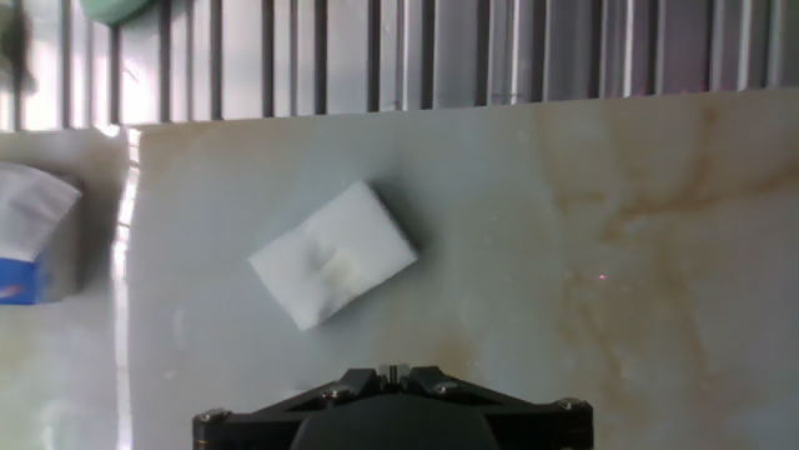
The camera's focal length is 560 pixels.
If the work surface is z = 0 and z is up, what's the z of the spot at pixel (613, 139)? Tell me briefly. Measured up from the work surface, the spot at pixel (613, 139) is at 0.0 cm.
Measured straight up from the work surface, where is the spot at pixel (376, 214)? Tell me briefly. The spot at pixel (376, 214) is 2.7 cm above the work surface.
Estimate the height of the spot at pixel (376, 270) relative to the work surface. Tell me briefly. Measured up from the work surface, the spot at pixel (376, 270) is at 2.7 cm.
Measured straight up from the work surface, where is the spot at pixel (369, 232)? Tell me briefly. Relative to the work surface, the height of the spot at pixel (369, 232) is 2.7 cm.
